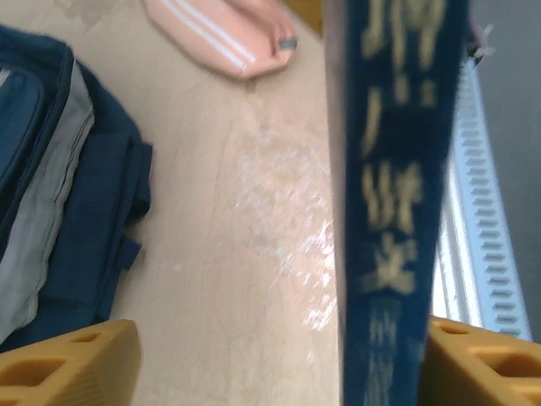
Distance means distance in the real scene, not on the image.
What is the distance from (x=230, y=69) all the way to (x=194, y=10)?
3.80 inches

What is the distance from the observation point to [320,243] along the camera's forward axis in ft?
1.074

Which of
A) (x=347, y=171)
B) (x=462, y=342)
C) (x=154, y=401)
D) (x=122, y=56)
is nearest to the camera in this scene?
(x=347, y=171)

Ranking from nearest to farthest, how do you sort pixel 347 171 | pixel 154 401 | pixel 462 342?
pixel 347 171 → pixel 462 342 → pixel 154 401

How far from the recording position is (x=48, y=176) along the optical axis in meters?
0.263

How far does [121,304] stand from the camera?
0.301 meters

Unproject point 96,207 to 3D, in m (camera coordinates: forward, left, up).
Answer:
(0.277, 0.139, -0.004)

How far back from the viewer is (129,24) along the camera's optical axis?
0.416 meters

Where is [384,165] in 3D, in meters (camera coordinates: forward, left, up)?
(0.046, -0.015, 0.005)

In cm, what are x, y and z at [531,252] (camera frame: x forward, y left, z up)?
(33.2, -24.4, -4.7)

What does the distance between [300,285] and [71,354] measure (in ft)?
0.837

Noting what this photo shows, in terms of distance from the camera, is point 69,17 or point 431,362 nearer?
point 431,362

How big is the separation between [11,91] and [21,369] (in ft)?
1.052

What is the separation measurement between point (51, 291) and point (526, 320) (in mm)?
392

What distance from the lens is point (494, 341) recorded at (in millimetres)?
73

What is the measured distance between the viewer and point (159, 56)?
399 millimetres

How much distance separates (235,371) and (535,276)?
0.923ft

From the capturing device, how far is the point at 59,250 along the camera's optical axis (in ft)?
0.859

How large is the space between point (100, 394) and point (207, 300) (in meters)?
0.237

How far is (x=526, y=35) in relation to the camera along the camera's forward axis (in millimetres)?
424

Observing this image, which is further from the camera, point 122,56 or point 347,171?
point 122,56

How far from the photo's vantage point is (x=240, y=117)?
37.4 centimetres
